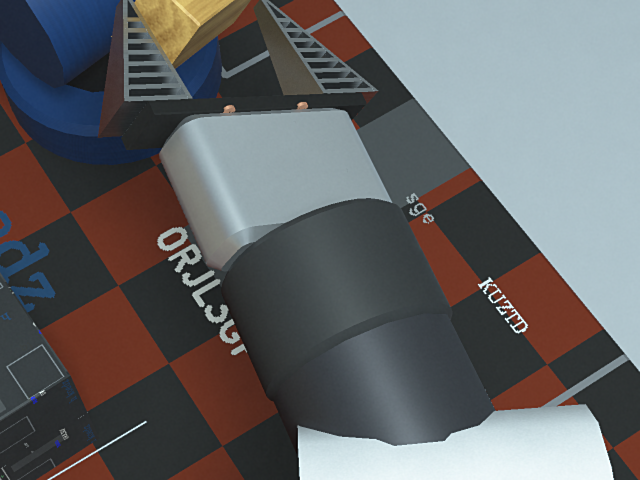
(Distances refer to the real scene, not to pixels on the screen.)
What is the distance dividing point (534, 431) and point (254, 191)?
0.409 feet

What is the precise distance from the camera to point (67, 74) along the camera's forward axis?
66.3 centimetres

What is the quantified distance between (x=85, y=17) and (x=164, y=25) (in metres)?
0.132

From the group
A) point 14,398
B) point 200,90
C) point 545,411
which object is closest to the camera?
point 545,411

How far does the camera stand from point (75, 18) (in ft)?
2.106

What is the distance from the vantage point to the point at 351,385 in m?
0.460

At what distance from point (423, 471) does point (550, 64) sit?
3.686 ft

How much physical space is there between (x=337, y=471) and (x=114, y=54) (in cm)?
17.3

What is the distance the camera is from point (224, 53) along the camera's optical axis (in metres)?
0.777

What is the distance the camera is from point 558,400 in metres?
0.676

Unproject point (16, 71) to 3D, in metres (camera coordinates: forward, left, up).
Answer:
(0.732, 0.154, 0.086)

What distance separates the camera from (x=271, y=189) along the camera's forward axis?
1.631 ft

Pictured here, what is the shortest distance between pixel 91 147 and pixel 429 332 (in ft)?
1.005

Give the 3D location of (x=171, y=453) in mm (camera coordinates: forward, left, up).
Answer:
(669, 69, -99)

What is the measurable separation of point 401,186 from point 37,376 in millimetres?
222

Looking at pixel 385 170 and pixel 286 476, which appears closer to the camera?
pixel 286 476

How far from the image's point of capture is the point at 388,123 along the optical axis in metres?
0.752

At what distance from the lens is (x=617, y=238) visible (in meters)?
1.414

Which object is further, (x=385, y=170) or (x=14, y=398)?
(x=385, y=170)

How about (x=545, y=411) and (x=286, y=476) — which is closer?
(x=545, y=411)

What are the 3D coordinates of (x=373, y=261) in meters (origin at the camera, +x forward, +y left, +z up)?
(0.474, -0.018, -0.007)

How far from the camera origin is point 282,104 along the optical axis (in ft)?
1.732

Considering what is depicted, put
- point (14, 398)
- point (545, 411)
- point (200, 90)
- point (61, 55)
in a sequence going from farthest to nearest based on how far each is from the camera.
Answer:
point (200, 90), point (61, 55), point (14, 398), point (545, 411)
